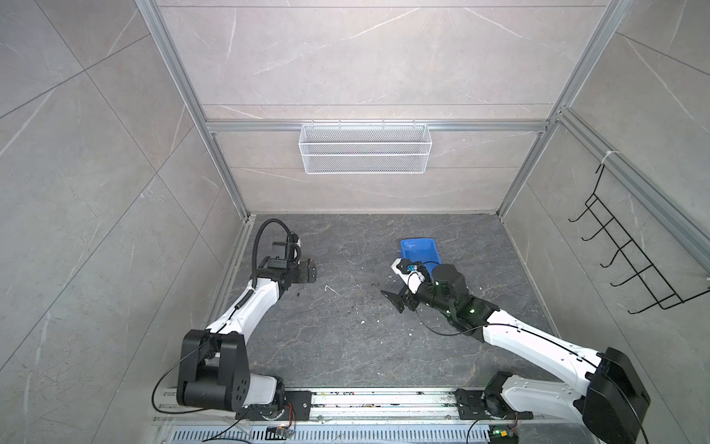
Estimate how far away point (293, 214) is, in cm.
124.0
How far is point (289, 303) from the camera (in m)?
0.955
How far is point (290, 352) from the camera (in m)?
0.847
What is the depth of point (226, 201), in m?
1.138
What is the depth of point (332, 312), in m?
0.934
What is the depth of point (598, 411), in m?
0.414
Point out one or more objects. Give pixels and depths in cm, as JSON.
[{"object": "white wire mesh basket", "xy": [383, 152], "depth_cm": 90.1}]
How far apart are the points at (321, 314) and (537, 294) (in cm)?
82.4
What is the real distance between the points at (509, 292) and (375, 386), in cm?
58.2
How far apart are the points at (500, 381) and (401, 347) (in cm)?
28.8
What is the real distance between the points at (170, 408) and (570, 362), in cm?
97.5
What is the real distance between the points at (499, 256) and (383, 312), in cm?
53.6
